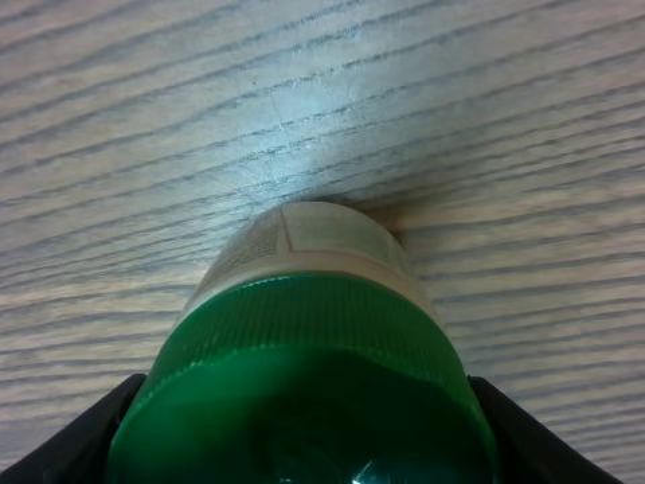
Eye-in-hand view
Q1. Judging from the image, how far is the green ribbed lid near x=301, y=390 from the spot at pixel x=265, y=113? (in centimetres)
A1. 10.5 centimetres.

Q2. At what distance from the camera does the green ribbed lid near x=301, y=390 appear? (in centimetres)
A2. 6.5 centimetres.

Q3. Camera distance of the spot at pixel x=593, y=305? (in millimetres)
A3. 151 millimetres.

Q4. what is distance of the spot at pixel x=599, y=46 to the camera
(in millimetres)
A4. 136 millimetres.

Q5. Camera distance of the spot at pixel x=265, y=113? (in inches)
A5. 5.7 inches.

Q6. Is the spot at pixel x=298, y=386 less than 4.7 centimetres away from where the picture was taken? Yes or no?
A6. No.

